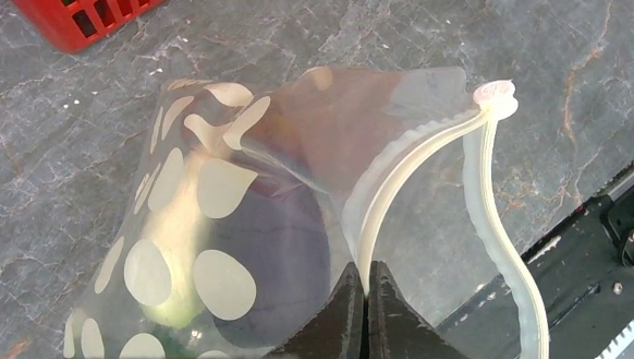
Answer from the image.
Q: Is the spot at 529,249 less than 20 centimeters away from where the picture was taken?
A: no
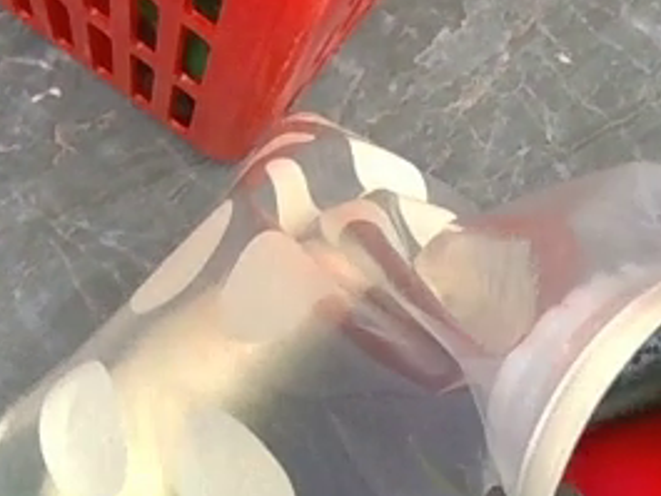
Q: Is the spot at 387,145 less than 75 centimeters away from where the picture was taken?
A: yes
